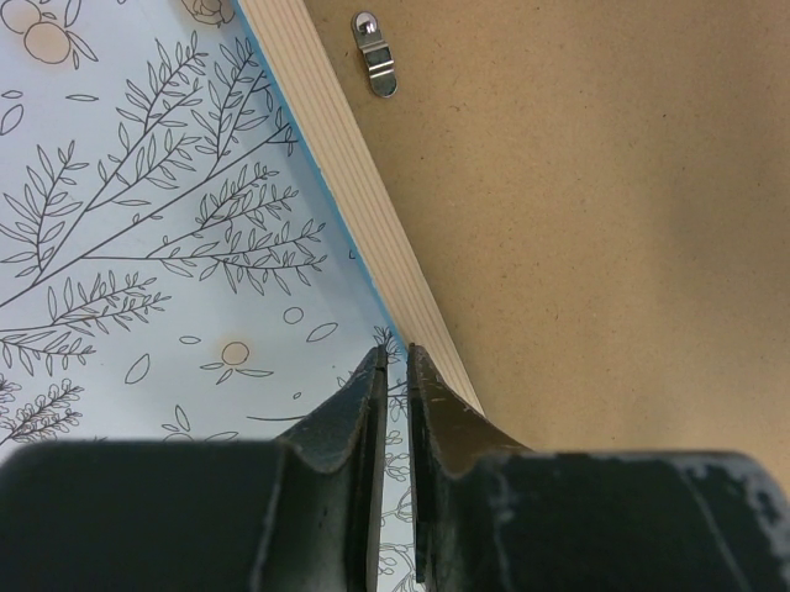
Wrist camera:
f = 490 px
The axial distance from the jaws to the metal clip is 55 millimetres.
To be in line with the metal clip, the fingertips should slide 4 millimetres to the left.
